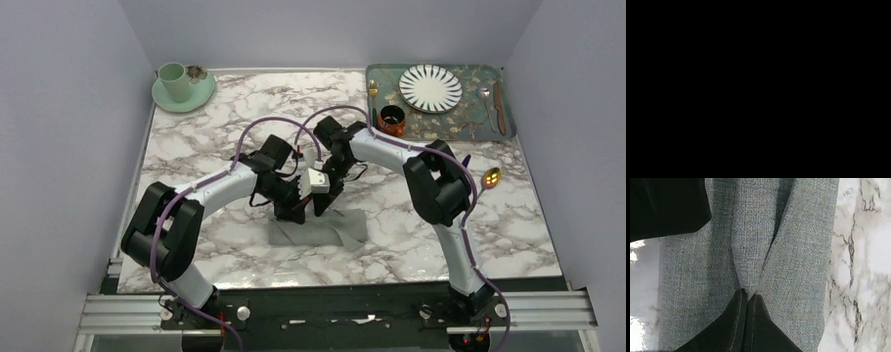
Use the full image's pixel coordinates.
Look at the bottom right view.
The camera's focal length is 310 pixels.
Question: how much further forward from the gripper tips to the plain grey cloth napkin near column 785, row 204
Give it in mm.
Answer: 32

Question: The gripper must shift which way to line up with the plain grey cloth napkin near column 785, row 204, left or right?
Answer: right

